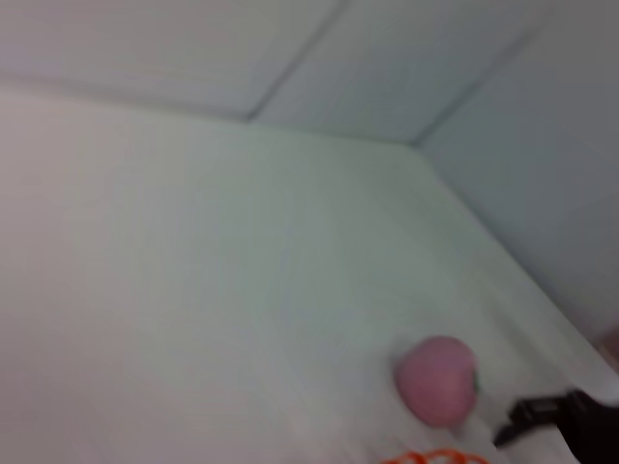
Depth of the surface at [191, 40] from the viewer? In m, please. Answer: Maybe 0.441 m.
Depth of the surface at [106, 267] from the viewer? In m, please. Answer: Maybe 0.314 m.
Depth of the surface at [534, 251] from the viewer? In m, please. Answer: Maybe 0.820 m.
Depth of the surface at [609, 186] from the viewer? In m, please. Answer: Maybe 0.763 m.
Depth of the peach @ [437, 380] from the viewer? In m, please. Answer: Maybe 0.403 m.
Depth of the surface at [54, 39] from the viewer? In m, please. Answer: Maybe 0.382 m.
